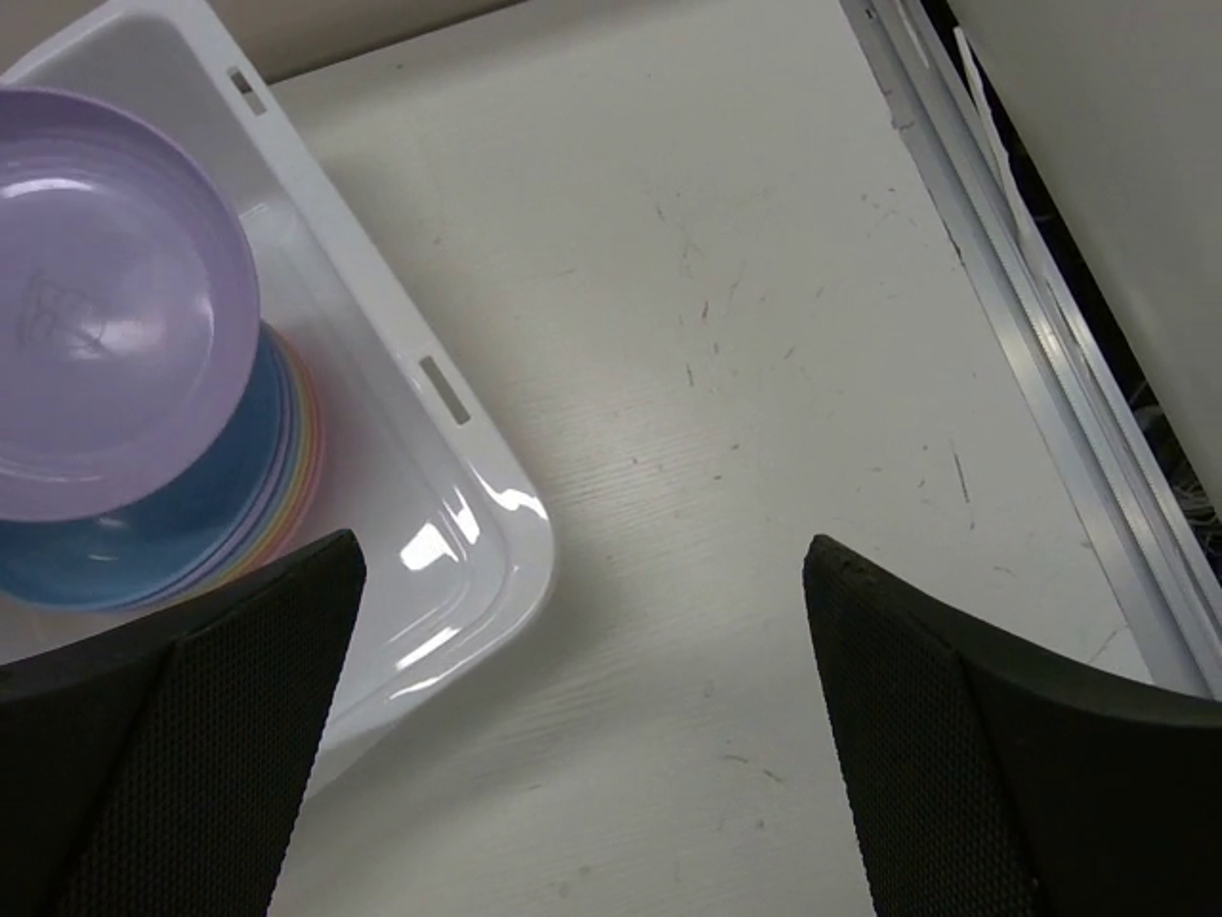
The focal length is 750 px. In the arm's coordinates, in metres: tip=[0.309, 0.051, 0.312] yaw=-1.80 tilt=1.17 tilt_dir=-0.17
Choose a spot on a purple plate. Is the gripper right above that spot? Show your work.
Purple plate: pixel (128, 287)
Spot straight below the gripper: (667, 637)
Offset right in the image ≈ -0.254 m
Offset up in the image ≈ 0.159 m
Image right, in the arm's axes = (cos(yaw), sin(yaw)) = (cos(-1.80), sin(-1.80)) = (-0.227, -0.974)
Image up, in the arm's axes = (-sin(yaw), cos(yaw)) = (0.974, -0.227)
Move = offset right × image right + offset up × image up = -0.254 × (-0.227, -0.974) + 0.159 × (0.974, -0.227) = (0.213, 0.211) m
New position = tip + move = (0.309, 0.051) + (0.213, 0.211) = (0.522, 0.262) m
Distance to move = √(0.213² + 0.211²) = 0.300 m
Lined up (within 0.02 m)? 0.300 ≥ 0.02, so no
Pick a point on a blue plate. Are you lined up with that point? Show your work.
Blue plate: pixel (86, 564)
Spot straight below the gripper: (667, 637)
Offset right in the image ≈ -0.315 m
Offset up in the image ≈ 0.033 m
Image right, in the arm's axes = (cos(yaw), sin(yaw)) = (cos(-1.80), sin(-1.80)) = (-0.227, -0.974)
Image up, in the arm's axes = (-sin(yaw), cos(yaw)) = (0.974, -0.227)
Move = offset right × image right + offset up × image up = -0.315 × (-0.227, -0.974) + 0.033 × (0.974, -0.227) = (0.104, 0.299) m
New position = tip + move = (0.309, 0.051) + (0.104, 0.299) = (0.413, 0.350) m
Distance to move = √(0.104² + 0.299²) = 0.317 m
Lined up (within 0.02 m)? 0.317 ≥ 0.02, so no
